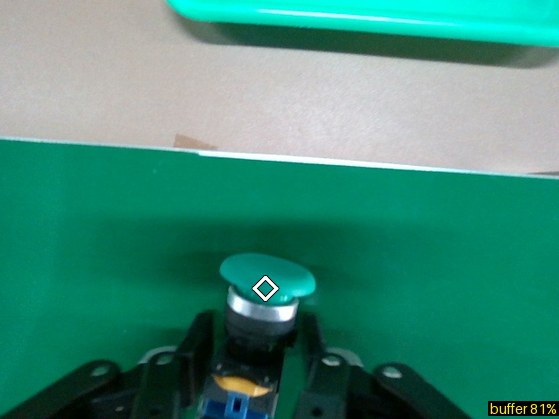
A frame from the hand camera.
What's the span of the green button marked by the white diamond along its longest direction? 3.8 cm.
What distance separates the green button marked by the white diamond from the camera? 12.2 cm.
